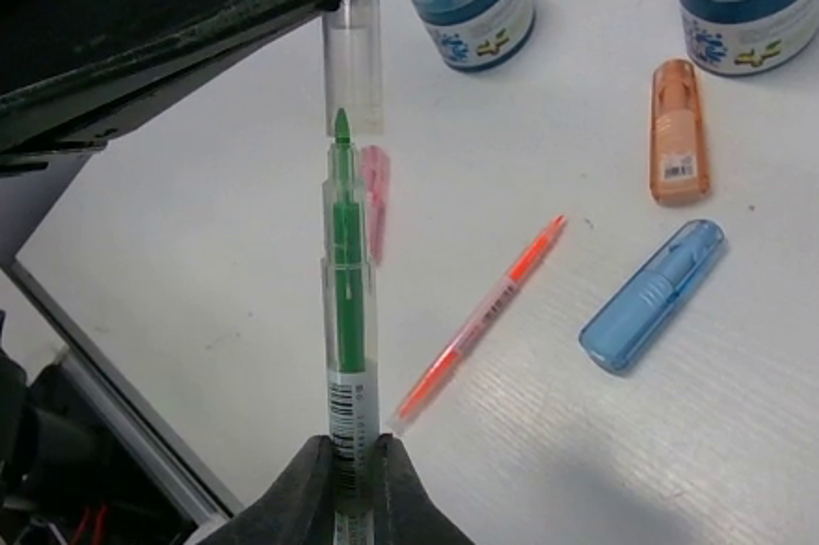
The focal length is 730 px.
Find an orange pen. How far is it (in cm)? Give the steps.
Location: (678, 172)
Opposite edges: (652, 132), (704, 132)
Span in the image = 704 - 652 = 52 px
Real span: about 2.5 cm
Depth = focal length * real span / span in the image = 730 * 2.5 / 52 = 35.1 cm
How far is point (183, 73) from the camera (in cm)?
12.9
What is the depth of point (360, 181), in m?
0.13
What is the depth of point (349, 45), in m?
0.12
